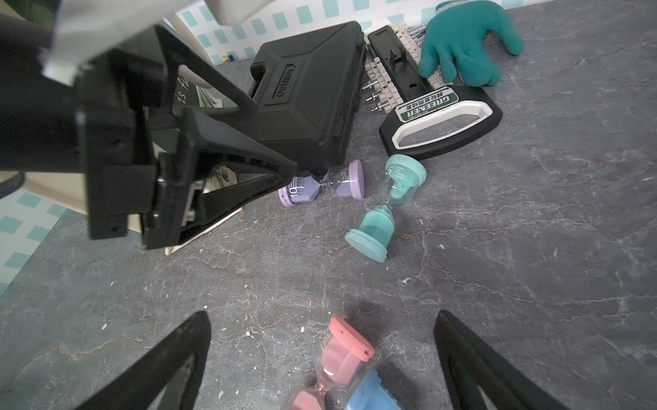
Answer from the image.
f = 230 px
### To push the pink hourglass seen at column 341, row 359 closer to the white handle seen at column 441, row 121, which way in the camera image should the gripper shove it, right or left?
right

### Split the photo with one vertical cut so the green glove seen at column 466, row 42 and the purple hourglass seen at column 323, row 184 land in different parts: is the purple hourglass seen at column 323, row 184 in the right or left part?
left

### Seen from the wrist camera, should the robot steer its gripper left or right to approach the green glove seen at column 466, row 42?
right

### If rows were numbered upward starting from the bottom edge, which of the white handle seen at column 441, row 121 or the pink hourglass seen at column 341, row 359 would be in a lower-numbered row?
the pink hourglass

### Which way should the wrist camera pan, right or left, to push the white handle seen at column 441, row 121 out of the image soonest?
left

